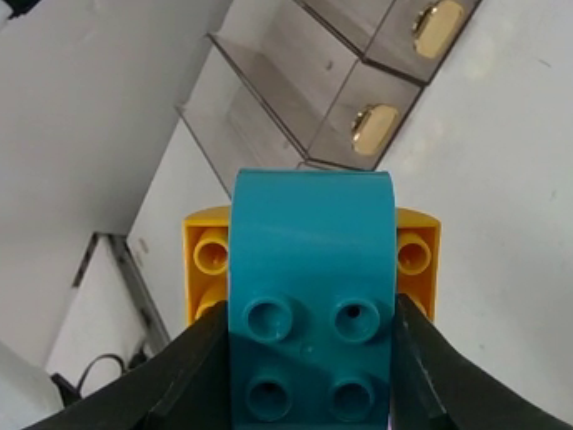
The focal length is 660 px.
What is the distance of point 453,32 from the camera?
43.8 centimetres

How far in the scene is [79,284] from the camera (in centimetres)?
93.7

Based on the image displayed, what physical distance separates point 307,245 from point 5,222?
0.793m

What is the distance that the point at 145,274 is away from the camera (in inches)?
30.76

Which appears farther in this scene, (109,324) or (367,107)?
(109,324)

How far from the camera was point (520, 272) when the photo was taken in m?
0.384

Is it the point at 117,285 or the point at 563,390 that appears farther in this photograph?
the point at 117,285

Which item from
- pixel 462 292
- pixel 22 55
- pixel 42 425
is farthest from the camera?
pixel 22 55

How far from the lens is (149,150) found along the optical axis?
0.880m

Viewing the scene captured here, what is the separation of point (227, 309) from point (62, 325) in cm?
89.2

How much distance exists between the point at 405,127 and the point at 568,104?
0.131 meters

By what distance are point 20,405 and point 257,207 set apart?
0.510m

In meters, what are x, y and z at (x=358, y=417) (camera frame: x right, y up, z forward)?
(0.014, -0.039, 0.125)

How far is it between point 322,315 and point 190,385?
0.036m

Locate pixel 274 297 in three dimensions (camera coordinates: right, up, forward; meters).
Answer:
(-0.002, -0.015, 0.122)

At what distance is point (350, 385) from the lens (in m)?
0.127

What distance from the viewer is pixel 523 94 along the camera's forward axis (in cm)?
40.2

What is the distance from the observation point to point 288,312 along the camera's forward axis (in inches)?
4.80

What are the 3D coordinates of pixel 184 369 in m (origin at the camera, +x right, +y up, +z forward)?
(-0.015, -0.023, 0.101)

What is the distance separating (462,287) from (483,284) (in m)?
0.017

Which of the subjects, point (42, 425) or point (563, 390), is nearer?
point (42, 425)

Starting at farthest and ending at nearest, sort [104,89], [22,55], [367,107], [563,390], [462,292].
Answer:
[104,89], [22,55], [367,107], [462,292], [563,390]

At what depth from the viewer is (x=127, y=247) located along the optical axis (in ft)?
2.871
